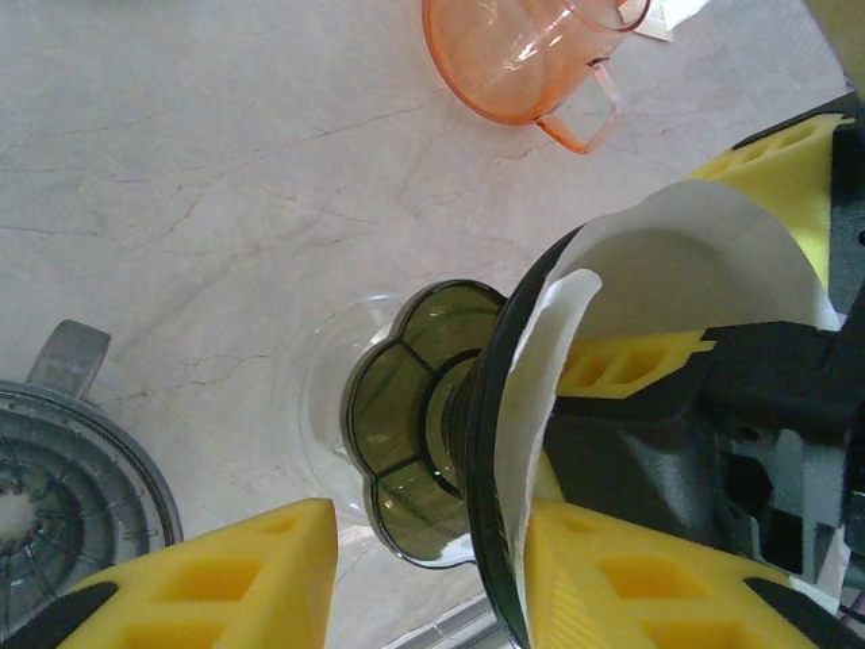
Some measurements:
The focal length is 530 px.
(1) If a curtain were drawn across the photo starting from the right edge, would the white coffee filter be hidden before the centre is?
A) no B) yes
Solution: B
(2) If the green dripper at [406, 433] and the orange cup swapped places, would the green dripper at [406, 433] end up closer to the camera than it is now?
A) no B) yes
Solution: A
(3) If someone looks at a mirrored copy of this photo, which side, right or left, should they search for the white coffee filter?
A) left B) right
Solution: A
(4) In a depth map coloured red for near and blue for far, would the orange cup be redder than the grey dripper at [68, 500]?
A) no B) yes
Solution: A
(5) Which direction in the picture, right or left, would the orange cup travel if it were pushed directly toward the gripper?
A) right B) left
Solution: B
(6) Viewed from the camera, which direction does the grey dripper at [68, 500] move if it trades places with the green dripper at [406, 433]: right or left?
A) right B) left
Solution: A
